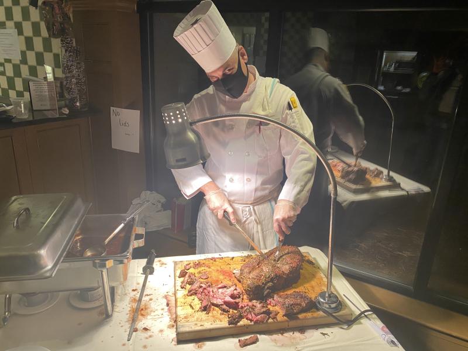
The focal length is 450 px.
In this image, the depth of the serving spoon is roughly 5 feet.
